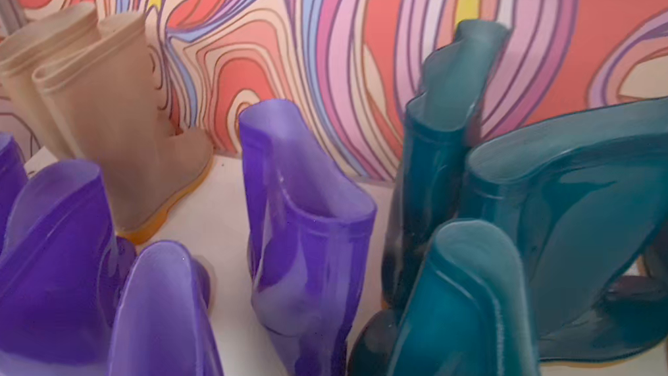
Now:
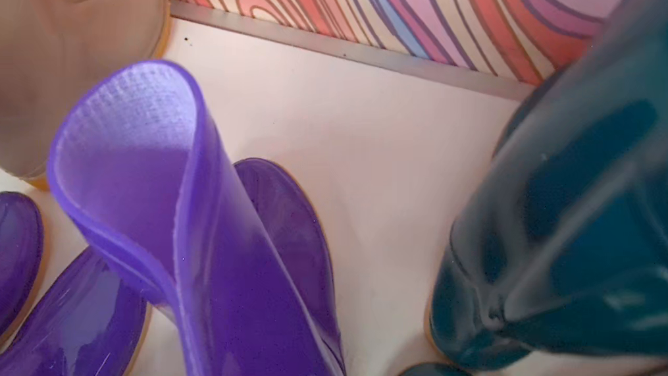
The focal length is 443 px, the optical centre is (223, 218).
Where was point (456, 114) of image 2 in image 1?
[387, 200]
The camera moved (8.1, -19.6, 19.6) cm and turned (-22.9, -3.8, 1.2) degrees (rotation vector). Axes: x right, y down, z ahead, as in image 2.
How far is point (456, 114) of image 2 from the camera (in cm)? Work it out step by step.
Same point in image 1: (387, 200)
Lens distortion: small, but non-square pixels can throw off triangulation
Estimated depth ≈ 37.9 cm
